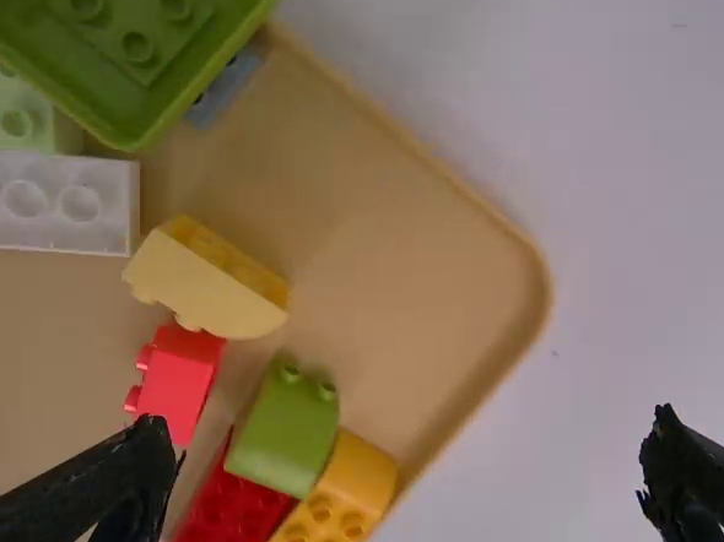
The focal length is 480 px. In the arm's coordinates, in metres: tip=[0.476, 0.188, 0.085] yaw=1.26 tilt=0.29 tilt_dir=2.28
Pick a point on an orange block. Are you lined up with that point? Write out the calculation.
Orange block: at (338, 500)
Going straight down, the gripper lands at: (365, 306)
Error right in the image ≈ -0.015 m
Error up in the image ≈ -0.078 m
Image right, in the arm's axes = (cos(yaw), sin(yaw)) = (cos(1.26), sin(1.26)) = (0.306, 0.952)
Image up, in the arm's axes = (-sin(yaw), cos(yaw)) = (-0.952, 0.306)
Move = error right * image right + error up * image up = -0.015 * (0.306, 0.952) + (-0.078) * (-0.952, 0.306) = (0.070, -0.038) m
Goal = tip + move = (0.476, 0.188) + (0.070, -0.038) = (0.546, 0.150) m
Length of the move = sqrt(0.070^2 + (-0.038)^2) = 0.080 m
Lined up (within 0.02 m)? 0.080 >= 0.02, so no
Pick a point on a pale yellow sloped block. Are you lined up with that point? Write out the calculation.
Pale yellow sloped block: at (209, 278)
Going straight down, the gripper lands at: (365, 306)
Error right in the image ≈ -0.052 m
Error up in the image ≈ 0.020 m
Image right, in the arm's axes = (cos(yaw), sin(yaw)) = (cos(1.26), sin(1.26)) = (0.306, 0.952)
Image up, in the arm's axes = (-sin(yaw), cos(yaw)) = (-0.952, 0.306)
Move = error right * image right + error up * image up = -0.052 * (0.306, 0.952) + 0.020 * (-0.952, 0.306) = (-0.035, -0.043) m
Goal = tip + move = (0.476, 0.188) + (-0.035, -0.043) = (0.441, 0.145) m
Length of the move = sqrt((-0.035)^2 + (-0.043)^2) = 0.055 m
Lined up (within 0.02 m)? 0.055 >= 0.02, so no
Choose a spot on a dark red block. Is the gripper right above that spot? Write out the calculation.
Dark red block: at (227, 514)
Going straight down, the gripper lands at: (365, 306)
Error right in the image ≈ -0.058 m
Error up in the image ≈ -0.078 m
Image right, in the arm's axes = (cos(yaw), sin(yaw)) = (cos(1.26), sin(1.26)) = (0.306, 0.952)
Image up, in the arm's axes = (-sin(yaw), cos(yaw)) = (-0.952, 0.306)
Move = error right * image right + error up * image up = -0.058 * (0.306, 0.952) + (-0.078) * (-0.952, 0.306) = (0.057, -0.079) m
Goal = tip + move = (0.476, 0.188) + (0.057, -0.079) = (0.533, 0.109) m
Length of the move = sqrt(0.057^2 + (-0.079)^2) = 0.097 m
Lined up (within 0.02 m)? 0.097 >= 0.02, so no
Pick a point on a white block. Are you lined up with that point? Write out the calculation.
White block: at (66, 206)
Going straight down, the gripper lands at: (365, 306)
Error right in the image ≈ -0.099 m
Error up in the image ≈ 0.044 m
Image right, in the arm's axes = (cos(yaw), sin(yaw)) = (cos(1.26), sin(1.26)) = (0.306, 0.952)
Image up, in the arm's axes = (-sin(yaw), cos(yaw)) = (-0.952, 0.306)
Move = error right * image right + error up * image up = -0.099 * (0.306, 0.952) + 0.044 * (-0.952, 0.306) = (-0.072, -0.081) m
Goal = tip + move = (0.476, 0.188) + (-0.072, -0.081) = (0.404, 0.107) m
Length of the move = sqrt((-0.072)^2 + (-0.081)^2) = 0.108 m
Lined up (within 0.02 m)? 0.108 >= 0.02, so no
